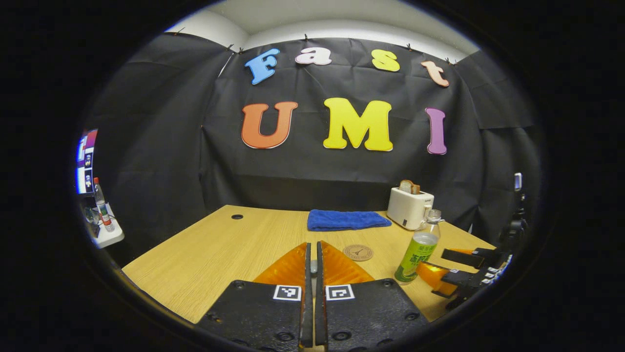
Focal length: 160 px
Input: I need to know which is nearer the camera, the bottle at (420, 250) or the round coaster at (358, 253).
Output: bottle
Input: Say the depth of the surface at (206, 242). In cm, please. A rough figure will do.
Output: 37
Input: Looking at this photo, what's the depth of the surface at (216, 214)? In cm, please. A rough figure will do.
Output: 60
Input: Estimate how far from the lens the surface at (361, 278) is. In cm, please. A rough figure will do.
Output: 8
Input: I need the actual distance from the round coaster at (358, 253) to the bottle at (420, 250), not the on-screen one. In cm, please. A rough figure will do.
Output: 22
Input: Tell me the distance between the surface at (361, 278) and the surface at (206, 242). In cm, please. A rough figure will do.
Output: 49
Input: distance from camera to the surface at (408, 210)? In cm, please. A rough figure will do.
Output: 51
Input: What's the distance to the surface at (286, 134) from the camera position? In cm, please. A rough figure will do.
Output: 75
